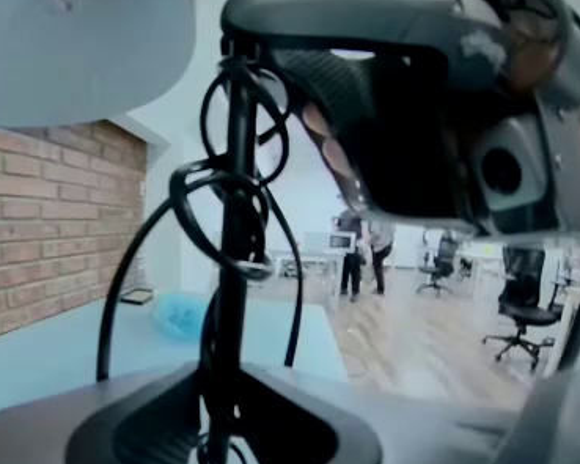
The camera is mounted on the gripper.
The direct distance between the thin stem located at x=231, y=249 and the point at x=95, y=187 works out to 84 cm.
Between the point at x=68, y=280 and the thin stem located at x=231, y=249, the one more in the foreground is the thin stem located at x=231, y=249.
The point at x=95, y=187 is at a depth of 63 cm.
